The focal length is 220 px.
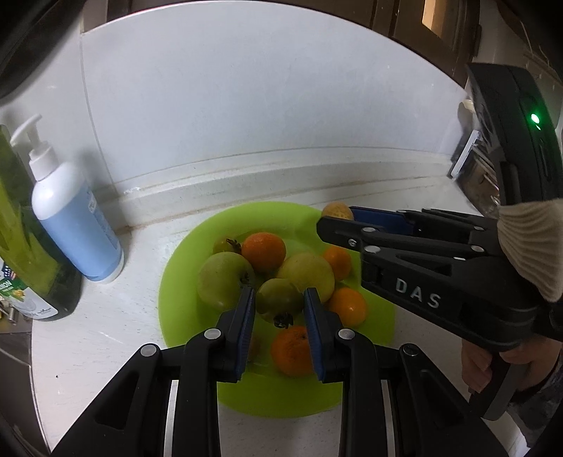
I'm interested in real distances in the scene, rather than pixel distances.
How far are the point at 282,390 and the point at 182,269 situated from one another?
0.452 feet

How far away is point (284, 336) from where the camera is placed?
14.3cm

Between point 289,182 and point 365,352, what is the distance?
0.831 feet

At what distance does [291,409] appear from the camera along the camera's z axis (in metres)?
0.121

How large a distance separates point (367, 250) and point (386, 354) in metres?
0.045

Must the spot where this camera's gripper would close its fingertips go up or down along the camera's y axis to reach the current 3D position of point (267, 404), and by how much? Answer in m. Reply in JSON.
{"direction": "down", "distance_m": 0.086}

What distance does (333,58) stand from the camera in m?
0.177

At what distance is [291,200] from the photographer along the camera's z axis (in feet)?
0.960

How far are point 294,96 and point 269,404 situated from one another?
0.971 ft

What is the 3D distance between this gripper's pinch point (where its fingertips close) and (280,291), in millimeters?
21

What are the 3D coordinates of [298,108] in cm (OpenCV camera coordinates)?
(2.3, -15.4, 22.1)

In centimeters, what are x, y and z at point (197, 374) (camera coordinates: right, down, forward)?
(-2.5, 4.2, 5.3)

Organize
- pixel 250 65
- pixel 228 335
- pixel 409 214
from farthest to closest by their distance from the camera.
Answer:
1. pixel 250 65
2. pixel 409 214
3. pixel 228 335

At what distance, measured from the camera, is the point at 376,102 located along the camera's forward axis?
24.3 centimetres

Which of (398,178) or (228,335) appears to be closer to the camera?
(228,335)

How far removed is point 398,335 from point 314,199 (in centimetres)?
20.7

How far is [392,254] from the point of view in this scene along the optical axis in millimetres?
78

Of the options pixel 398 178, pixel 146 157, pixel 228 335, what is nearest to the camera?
pixel 228 335

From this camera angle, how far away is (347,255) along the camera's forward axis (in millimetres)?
200

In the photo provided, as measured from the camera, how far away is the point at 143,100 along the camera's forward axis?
0.480 feet

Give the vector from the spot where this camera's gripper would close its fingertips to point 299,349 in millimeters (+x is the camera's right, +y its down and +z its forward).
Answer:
(14, 41, 4)

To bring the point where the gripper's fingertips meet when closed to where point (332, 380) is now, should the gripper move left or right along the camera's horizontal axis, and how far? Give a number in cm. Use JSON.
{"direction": "right", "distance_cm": 1.9}

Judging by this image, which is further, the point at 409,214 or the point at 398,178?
the point at 398,178

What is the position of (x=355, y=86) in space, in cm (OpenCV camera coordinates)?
(9.8, -19.6, 21.5)

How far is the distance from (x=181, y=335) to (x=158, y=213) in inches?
6.25

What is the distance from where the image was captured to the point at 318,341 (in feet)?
0.246

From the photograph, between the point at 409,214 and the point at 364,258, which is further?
the point at 409,214
